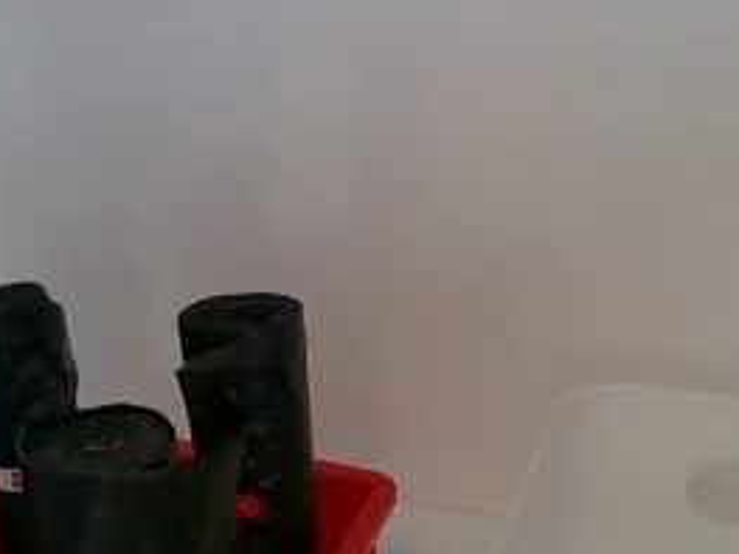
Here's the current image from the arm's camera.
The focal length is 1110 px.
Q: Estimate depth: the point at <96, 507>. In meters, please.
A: Somewhere near 0.306 m.
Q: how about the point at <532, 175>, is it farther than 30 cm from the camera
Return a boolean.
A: true
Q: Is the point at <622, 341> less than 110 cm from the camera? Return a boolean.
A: true
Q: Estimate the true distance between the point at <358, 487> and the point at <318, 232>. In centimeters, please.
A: Straight line: 13.8 cm.
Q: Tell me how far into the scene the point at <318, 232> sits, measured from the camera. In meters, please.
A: 0.558 m or so.
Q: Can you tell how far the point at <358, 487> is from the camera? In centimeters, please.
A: About 48.3 cm from the camera.
